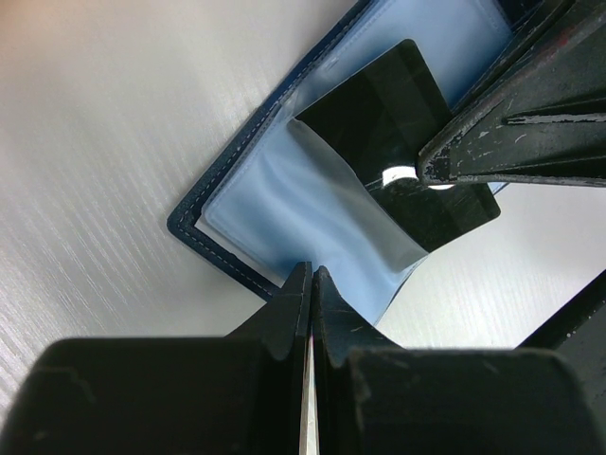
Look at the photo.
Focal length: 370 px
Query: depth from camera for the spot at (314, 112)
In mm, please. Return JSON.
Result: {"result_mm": 143}
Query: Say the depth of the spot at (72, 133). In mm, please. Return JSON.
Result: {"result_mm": 119}
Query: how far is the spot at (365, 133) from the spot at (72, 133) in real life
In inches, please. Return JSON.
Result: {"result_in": 4.0}
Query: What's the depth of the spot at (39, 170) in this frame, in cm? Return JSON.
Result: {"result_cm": 11.6}
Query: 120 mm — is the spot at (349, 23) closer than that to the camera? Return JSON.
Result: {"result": false}
